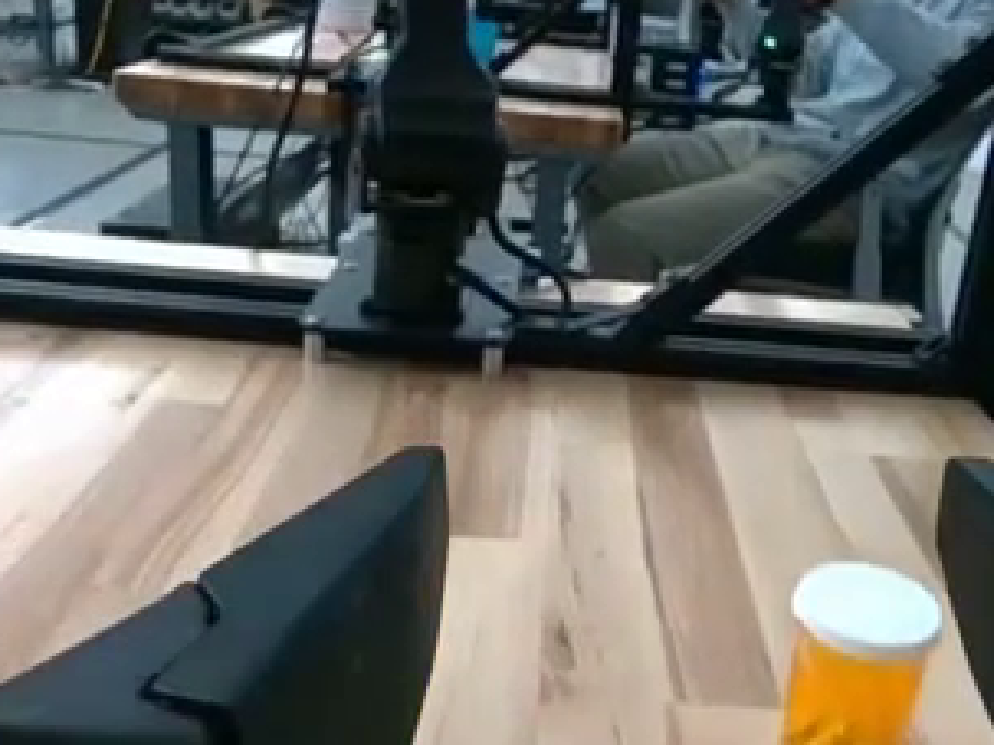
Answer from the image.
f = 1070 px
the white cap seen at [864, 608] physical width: 4.5 cm
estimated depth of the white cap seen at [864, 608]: 33.9 cm
